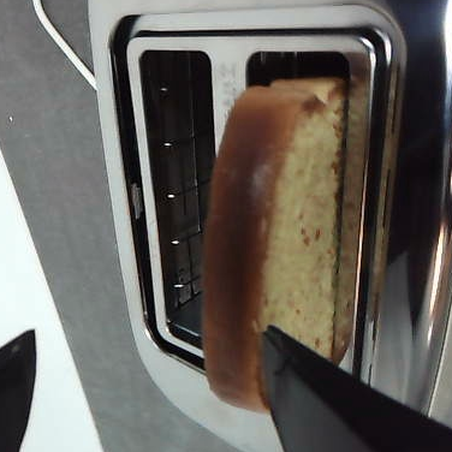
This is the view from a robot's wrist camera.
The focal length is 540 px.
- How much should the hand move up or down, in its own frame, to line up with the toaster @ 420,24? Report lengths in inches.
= 2.9 up
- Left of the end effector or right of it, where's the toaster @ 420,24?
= right
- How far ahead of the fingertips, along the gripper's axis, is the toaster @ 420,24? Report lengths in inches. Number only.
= 1.6
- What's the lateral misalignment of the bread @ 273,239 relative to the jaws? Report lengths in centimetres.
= 3.5 to the right
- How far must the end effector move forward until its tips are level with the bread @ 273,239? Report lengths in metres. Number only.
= 0.027
